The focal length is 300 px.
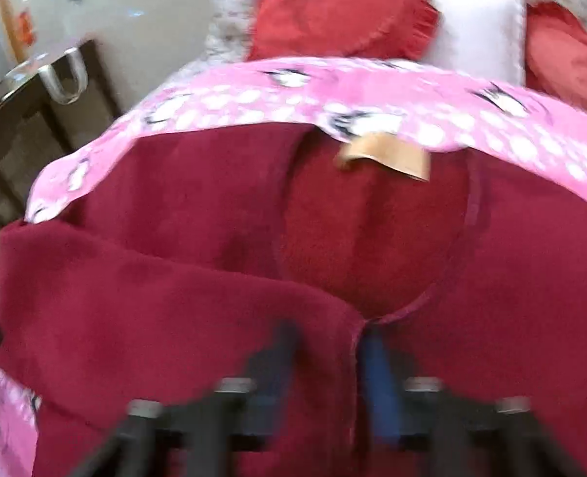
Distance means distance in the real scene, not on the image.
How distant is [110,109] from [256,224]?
1800 millimetres

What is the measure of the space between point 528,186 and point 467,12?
540 millimetres

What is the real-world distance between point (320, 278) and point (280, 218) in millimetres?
37

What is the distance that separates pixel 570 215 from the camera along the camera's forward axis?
9.5 cm

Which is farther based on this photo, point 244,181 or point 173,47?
point 173,47

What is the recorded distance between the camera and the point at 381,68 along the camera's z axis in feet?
0.84

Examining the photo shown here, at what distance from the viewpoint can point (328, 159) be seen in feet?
0.52

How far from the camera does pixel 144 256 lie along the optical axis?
13.8cm

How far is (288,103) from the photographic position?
0.22 meters

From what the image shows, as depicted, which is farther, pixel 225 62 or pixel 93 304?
pixel 225 62

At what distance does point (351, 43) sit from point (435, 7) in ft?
0.63

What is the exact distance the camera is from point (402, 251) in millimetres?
120

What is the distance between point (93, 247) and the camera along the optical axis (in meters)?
0.14

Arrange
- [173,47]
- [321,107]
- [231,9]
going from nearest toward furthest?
[321,107], [231,9], [173,47]

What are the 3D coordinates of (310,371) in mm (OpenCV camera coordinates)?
(6, 49, 103)

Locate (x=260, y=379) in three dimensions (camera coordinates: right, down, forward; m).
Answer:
(-0.010, 0.039, 0.078)

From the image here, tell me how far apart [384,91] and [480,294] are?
189 millimetres

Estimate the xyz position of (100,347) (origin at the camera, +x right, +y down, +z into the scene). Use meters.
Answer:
(-0.095, 0.050, 0.116)

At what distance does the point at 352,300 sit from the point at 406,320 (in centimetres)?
2.4

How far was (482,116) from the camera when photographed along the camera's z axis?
0.536 feet

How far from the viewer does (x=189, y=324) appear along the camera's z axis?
0.381 ft

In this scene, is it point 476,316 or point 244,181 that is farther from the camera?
point 244,181

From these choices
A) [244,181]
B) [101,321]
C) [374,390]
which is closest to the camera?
[374,390]
